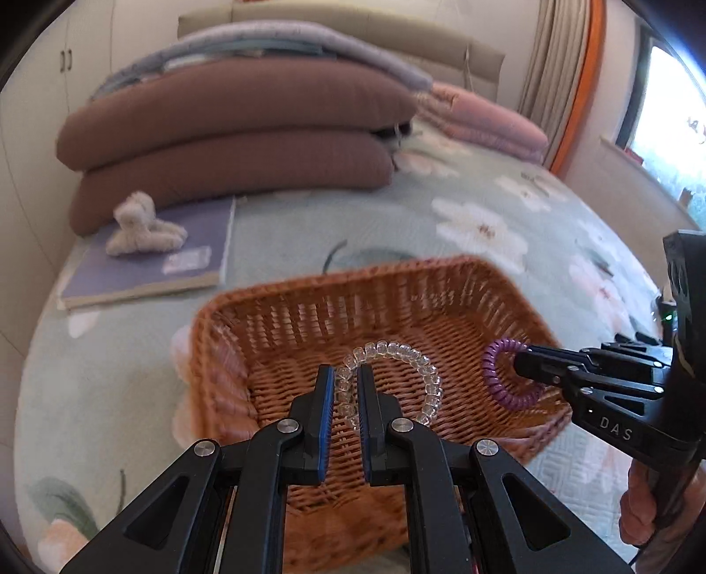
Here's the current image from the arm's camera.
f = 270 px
Q: Tell me the distance between the camera and the brown wicker basket at pixel (274, 318).
[A] 8.0 centimeters [B] 21.0 centimeters [C] 13.0 centimeters
A: B
Q: Using depth, how far is the spot at (186, 435) from the purple notebook at pixel (146, 265)?
[A] 15.3 centimeters [B] 21.7 centimeters
A: B
Q: Distance of the white plush clip at pixel (141, 225) from camera < 10 centimeters?
[A] Yes [B] No
A: B
Q: Depth to the purple notebook at pixel (146, 265), please.
[A] 27.0 centimeters [B] 14.6 centimeters
A: A
Q: depth from camera for the spot at (336, 278)
[A] 12.5 centimeters [B] 21.7 centimeters
A: B
Q: Give me the depth of the spot at (377, 179).
[A] 43.9 centimeters [B] 25.7 centimeters
A: A
